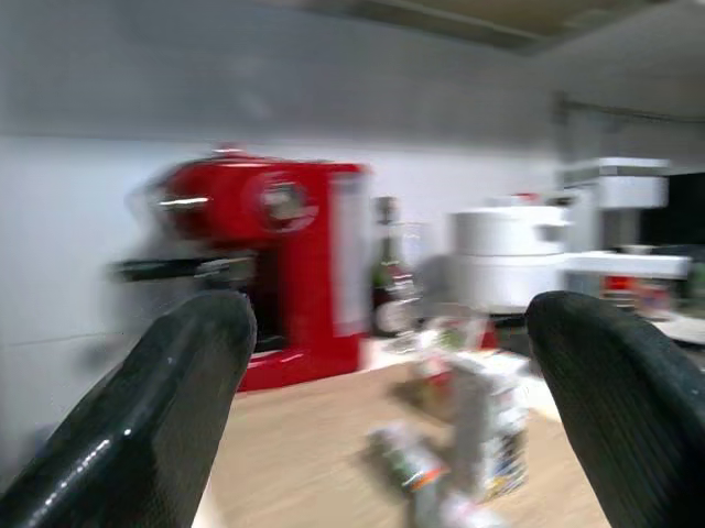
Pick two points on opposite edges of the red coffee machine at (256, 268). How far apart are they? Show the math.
Actual size: about 30.3 cm
Edges: (122, 270), (364, 268)
Size in pixels = sqrt((364 - 122)^2 + (270 - 268)^2) = 242 px
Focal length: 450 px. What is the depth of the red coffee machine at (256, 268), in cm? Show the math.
Distance from the camera = focal length * actual size / size in pixels = 450 * 30.3 / 242 = 56.3 cm
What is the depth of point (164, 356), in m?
0.066
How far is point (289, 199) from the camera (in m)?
0.535
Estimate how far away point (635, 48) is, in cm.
98.5
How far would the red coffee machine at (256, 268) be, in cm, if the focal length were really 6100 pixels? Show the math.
Distance from the camera = focal length * actual size / size in pixels = 6100 * 30.3 / 242 = 763.8 cm
